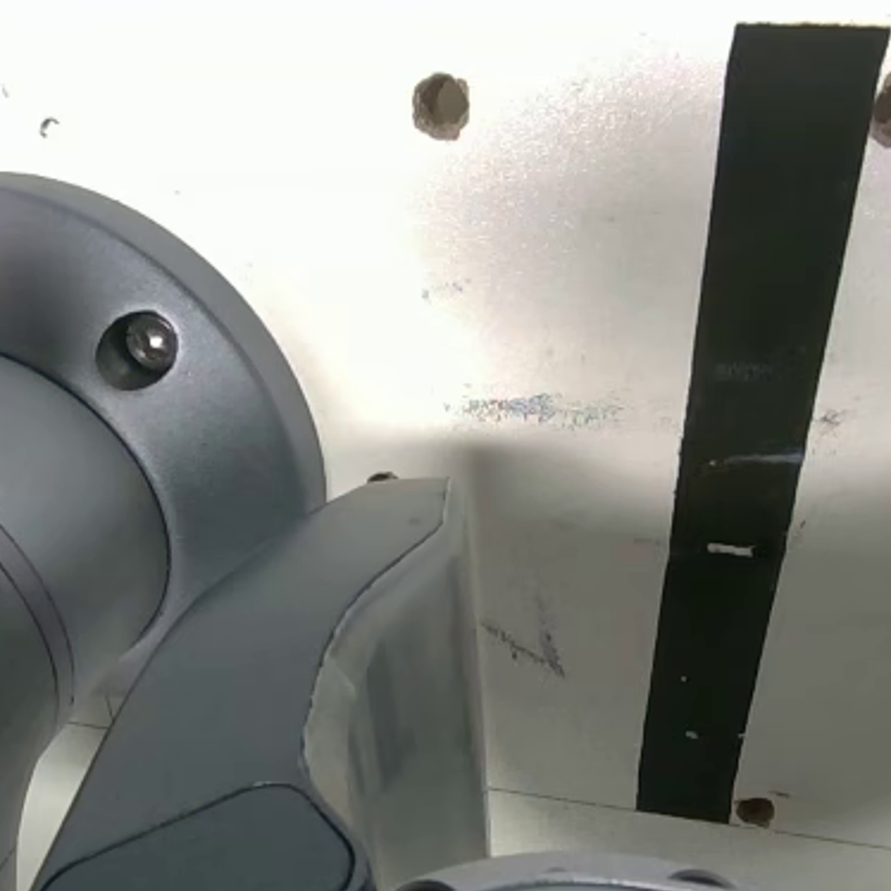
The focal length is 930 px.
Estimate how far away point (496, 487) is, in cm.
16.9
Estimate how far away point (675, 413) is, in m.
0.155
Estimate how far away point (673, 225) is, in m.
0.139
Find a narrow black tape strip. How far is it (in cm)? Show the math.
Pixel: (756, 432)
Edge pixels: (688, 403), (809, 428)
Size in the image = sqrt((809 - 688)^2 + (428 - 403)^2) = 124 px
True size: about 2.0 cm
Depth = focal length * true size / size in the image = 930 * 2.0 / 124 = 15.0 cm
